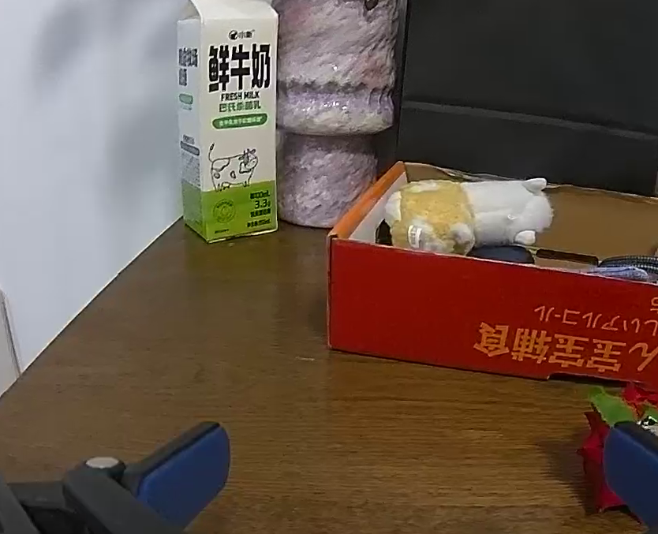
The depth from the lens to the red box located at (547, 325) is 30.7 centimetres.
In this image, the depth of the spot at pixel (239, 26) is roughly 47.2 centimetres.
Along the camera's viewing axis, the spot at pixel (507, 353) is 32.1 centimetres out.
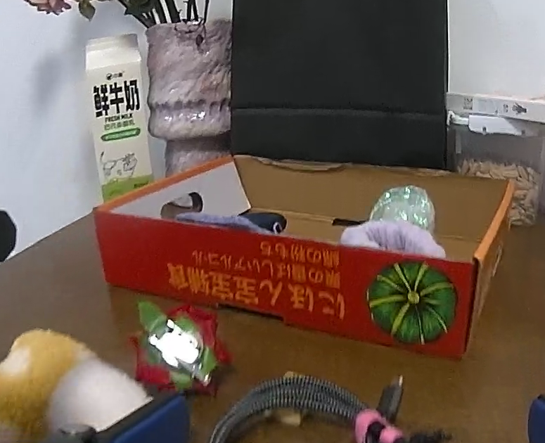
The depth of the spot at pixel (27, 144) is 92.2 centimetres.
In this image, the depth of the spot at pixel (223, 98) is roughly 64.1 centimetres.
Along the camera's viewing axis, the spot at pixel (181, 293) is 42.4 centimetres out.
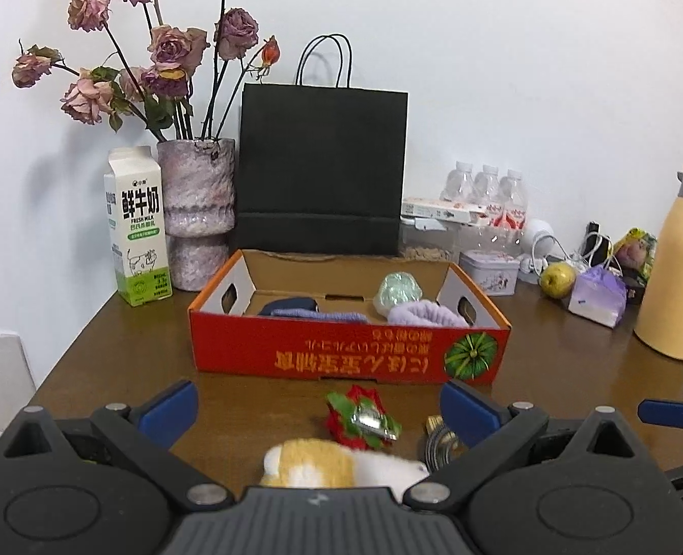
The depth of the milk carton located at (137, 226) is 48.7 centimetres.
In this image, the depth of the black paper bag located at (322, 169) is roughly 56.1 centimetres.
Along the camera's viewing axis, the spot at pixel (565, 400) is 36.0 centimetres out.
